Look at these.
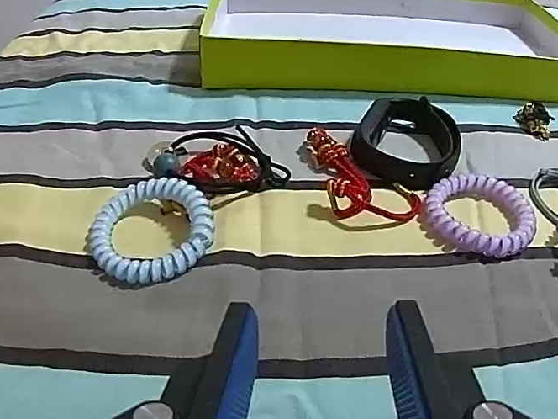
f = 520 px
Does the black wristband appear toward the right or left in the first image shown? right
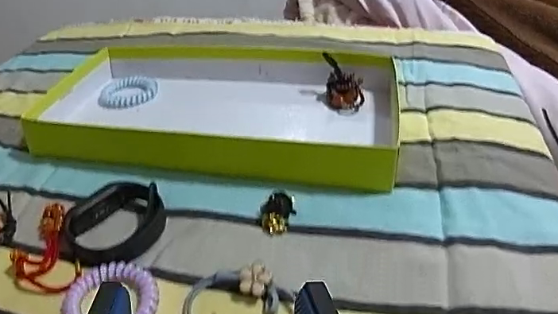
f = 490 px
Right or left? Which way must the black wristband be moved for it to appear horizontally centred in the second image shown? right
